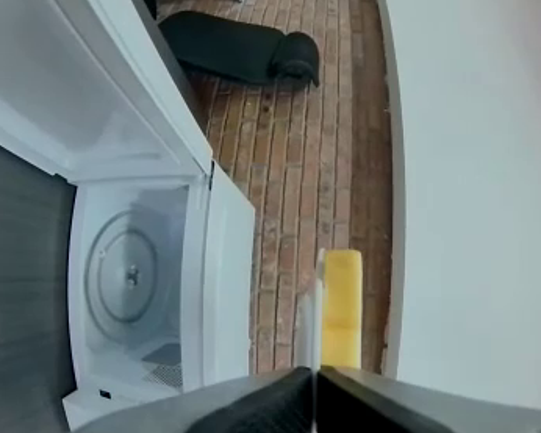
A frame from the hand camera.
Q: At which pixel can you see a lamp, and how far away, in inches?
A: Lamp not found.
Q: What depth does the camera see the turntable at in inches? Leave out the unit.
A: 16.8
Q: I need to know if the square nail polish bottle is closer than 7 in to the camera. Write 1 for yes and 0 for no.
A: Can't see any square nail polish bottle.
